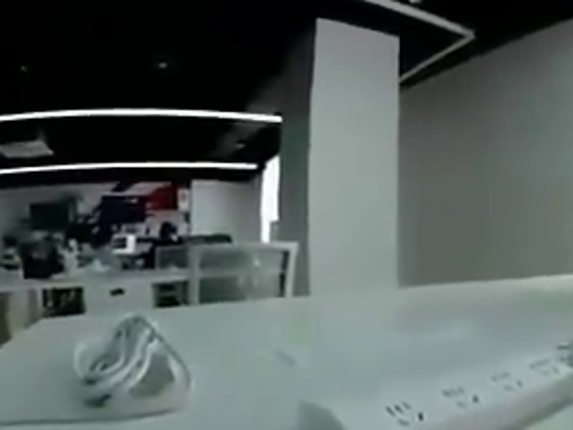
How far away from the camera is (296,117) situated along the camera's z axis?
318.4cm

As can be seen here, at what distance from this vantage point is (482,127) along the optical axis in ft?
10.104

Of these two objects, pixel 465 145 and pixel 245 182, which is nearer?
pixel 465 145

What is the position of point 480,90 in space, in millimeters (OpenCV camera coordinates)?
(1465, -1036, 3104)

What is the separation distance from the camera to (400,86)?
4.153m

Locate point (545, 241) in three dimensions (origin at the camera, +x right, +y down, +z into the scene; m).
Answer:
(1.683, 0.148, 2.466)

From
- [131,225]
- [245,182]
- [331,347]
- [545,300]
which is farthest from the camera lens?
[245,182]

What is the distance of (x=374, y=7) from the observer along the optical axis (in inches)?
113.47

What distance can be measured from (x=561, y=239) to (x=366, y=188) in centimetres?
139.1

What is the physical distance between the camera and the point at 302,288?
2.939 meters

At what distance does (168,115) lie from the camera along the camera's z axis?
4.927 metres

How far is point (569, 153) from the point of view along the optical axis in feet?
7.576

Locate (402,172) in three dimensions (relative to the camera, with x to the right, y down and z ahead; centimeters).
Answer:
(109.7, -41.8, 403.1)

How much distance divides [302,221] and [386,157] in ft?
2.505

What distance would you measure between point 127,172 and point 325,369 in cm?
573.9

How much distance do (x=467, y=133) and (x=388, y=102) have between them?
0.724 meters

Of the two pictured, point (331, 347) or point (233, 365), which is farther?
point (331, 347)

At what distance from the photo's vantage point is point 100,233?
4.800 metres

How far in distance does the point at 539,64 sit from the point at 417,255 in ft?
6.584

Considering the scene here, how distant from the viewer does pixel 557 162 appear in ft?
7.854

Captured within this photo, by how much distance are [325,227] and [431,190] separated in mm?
1267

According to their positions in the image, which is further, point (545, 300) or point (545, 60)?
point (545, 60)

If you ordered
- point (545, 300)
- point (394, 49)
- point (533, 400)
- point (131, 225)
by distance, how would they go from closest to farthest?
point (533, 400), point (545, 300), point (394, 49), point (131, 225)
